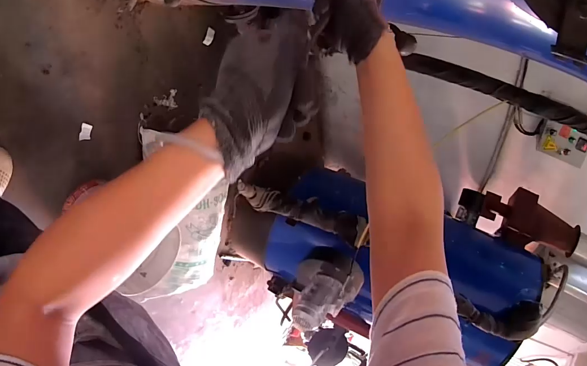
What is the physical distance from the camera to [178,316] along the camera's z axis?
1.924 meters

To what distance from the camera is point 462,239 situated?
201.1 cm

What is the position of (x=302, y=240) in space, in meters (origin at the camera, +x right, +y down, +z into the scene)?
(0.051, 0.296, 1.795)

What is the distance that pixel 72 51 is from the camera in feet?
2.783

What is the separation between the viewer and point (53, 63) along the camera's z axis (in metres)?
0.806

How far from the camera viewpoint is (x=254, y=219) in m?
1.897

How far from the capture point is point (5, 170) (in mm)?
741

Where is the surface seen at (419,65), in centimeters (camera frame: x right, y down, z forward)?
(56.0, -47.0, 135.0)

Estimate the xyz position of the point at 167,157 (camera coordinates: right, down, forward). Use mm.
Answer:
(-89, -18, 235)

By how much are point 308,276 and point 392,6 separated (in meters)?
1.106

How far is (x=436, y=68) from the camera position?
1.308 m

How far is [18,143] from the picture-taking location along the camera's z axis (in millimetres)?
778

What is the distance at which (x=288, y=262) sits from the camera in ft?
6.545
